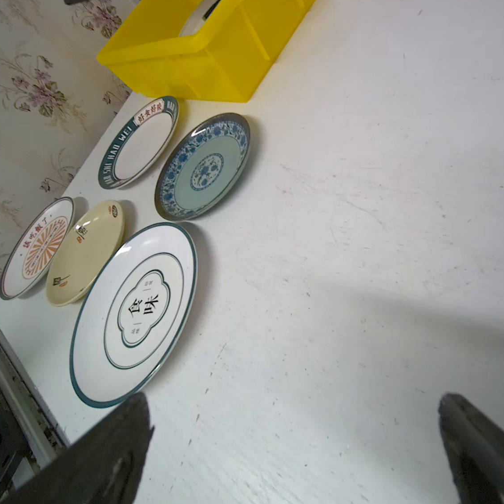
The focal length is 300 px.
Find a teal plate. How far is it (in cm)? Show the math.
Location: (207, 161)
Edges: (166, 218), (241, 115)
Apparent span = sqrt((241 - 166)^2 + (218 - 115)^2) = 127 px
Real span ≈ 14.9 cm
Distance from the camera = focal length * real span / apparent span = 300 * 14.9 / 127 = 35.2 cm
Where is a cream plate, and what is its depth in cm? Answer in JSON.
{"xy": [88, 246], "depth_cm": 44.5}
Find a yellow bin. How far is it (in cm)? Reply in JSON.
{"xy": [213, 65], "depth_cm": 36.4}
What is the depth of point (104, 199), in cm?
49.9
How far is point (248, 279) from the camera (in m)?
0.27
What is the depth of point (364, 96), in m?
0.30
